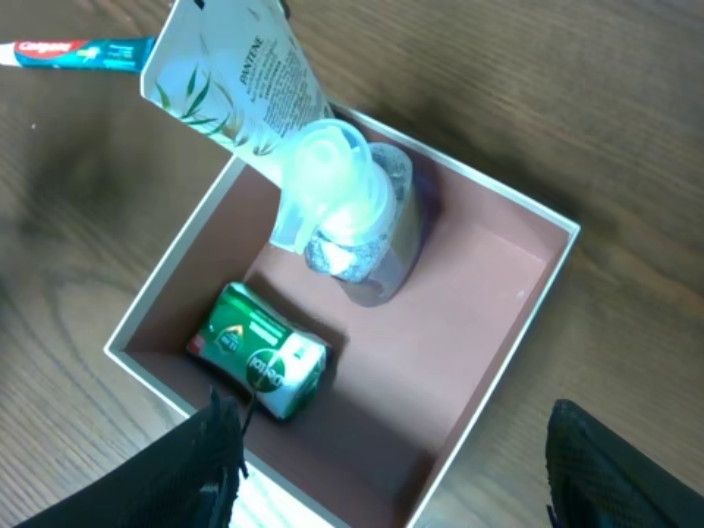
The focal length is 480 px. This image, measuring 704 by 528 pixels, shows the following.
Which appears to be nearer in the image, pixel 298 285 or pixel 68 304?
pixel 298 285

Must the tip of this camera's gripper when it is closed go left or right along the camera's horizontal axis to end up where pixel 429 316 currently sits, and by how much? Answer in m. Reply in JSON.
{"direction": "right", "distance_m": 0.046}

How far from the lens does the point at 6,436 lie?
1.270 feet

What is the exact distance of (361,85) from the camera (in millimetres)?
384

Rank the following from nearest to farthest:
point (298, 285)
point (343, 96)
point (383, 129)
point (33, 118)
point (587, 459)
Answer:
point (587, 459)
point (383, 129)
point (298, 285)
point (343, 96)
point (33, 118)

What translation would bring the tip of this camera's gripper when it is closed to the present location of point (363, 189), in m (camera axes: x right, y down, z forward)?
(-0.003, -0.066, 0.108)

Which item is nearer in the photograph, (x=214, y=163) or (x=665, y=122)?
(x=665, y=122)

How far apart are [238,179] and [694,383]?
1.029 feet

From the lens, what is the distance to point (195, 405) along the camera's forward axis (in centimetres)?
27.6

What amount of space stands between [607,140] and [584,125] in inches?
0.79

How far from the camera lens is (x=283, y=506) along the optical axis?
326 mm

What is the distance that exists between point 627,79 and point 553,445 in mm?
343

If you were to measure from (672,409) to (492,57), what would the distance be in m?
0.283

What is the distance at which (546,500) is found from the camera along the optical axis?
29.1 cm

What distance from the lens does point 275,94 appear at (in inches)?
8.41

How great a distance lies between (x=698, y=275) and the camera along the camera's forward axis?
0.296 m

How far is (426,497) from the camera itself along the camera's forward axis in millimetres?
226

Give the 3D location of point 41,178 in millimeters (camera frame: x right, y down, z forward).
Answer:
(-267, -75, 433)

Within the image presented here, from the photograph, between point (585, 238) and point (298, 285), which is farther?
point (298, 285)

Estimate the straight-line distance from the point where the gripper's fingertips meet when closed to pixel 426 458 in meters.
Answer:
0.240

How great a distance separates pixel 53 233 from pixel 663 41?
0.510 meters

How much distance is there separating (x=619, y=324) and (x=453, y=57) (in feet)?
0.777

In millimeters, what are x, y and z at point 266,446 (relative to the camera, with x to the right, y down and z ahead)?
(-49, 105, 279)

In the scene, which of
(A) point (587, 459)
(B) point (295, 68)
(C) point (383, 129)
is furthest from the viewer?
(C) point (383, 129)

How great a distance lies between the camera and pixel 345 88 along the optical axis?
0.386m

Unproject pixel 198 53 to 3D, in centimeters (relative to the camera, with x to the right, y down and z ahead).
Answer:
(-5.4, -7.5, 17.4)

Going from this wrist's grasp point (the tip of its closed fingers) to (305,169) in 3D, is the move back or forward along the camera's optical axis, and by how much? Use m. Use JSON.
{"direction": "forward", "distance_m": 0.093}
